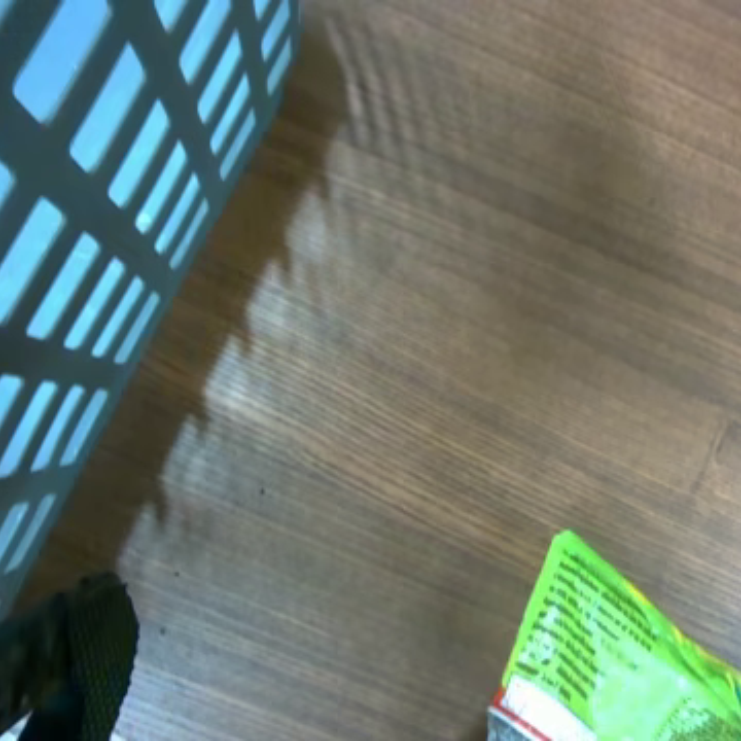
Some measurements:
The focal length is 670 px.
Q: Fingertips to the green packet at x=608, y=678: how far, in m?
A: ~0.183 m.
